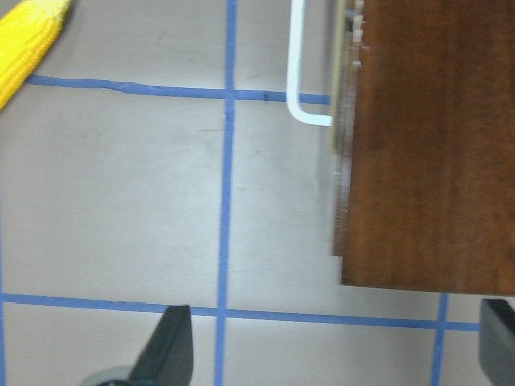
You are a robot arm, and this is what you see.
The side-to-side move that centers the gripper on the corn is 28 centimeters left.
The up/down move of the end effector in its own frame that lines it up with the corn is 11 centimeters up.
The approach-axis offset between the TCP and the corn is 28 centimeters.
